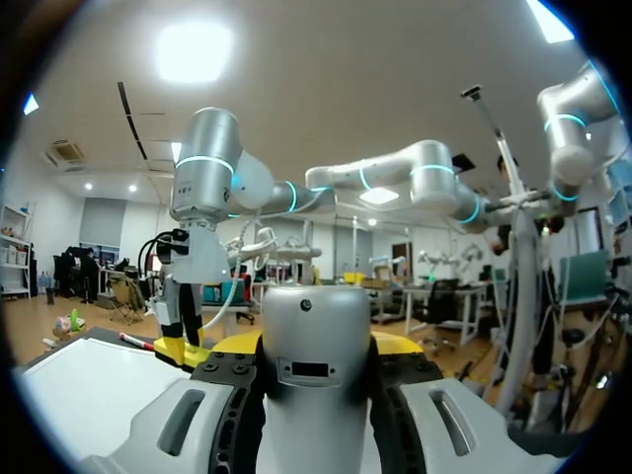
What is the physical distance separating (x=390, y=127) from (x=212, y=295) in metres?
2.454

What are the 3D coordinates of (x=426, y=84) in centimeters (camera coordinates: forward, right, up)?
(131.9, 96.5, 147.4)

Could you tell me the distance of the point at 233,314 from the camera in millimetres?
1246

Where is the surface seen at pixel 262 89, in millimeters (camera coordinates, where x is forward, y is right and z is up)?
(1568, -575, 1512)

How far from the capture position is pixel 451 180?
17.42 inches

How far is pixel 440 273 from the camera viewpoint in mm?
3264

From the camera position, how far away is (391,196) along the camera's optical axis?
13.546 ft

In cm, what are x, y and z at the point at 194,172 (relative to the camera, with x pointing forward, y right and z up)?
(24.0, -17.7, 10.0)

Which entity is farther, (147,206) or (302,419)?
(147,206)

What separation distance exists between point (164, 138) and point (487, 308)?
586.4 cm

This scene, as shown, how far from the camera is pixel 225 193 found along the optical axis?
0.919ft

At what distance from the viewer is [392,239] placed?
549.4 centimetres

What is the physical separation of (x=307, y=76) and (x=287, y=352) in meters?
2.076

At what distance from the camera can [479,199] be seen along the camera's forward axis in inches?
21.83

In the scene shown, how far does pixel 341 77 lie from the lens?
143.2cm

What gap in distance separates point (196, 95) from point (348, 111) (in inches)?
64.68

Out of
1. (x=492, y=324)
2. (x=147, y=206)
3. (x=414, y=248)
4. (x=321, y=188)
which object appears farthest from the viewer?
(x=414, y=248)

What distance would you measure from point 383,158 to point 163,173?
3.922 metres

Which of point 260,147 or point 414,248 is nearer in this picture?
point 260,147

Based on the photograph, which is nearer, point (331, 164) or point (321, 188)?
point (321, 188)

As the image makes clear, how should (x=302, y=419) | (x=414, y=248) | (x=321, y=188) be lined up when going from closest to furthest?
(x=302, y=419) < (x=321, y=188) < (x=414, y=248)

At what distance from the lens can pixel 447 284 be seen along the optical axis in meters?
2.193

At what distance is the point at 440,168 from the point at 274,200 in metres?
0.439
